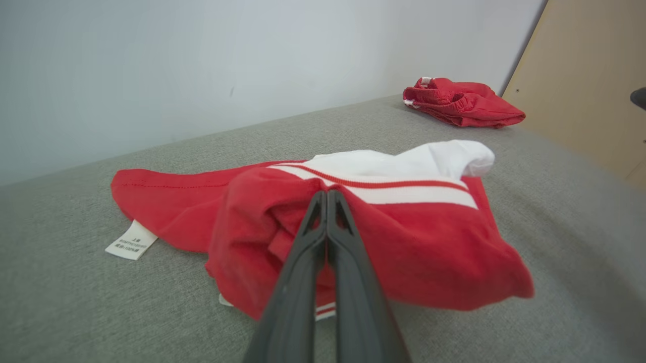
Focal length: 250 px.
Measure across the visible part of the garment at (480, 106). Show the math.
Actual size ≈ 19.2 cm
Edges: (402, 95), (523, 112)
Size in the image = sqrt((523 - 402)^2 + (112 - 95)^2) = 122 px
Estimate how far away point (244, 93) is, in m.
0.46
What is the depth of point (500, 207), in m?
0.25
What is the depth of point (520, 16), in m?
0.85
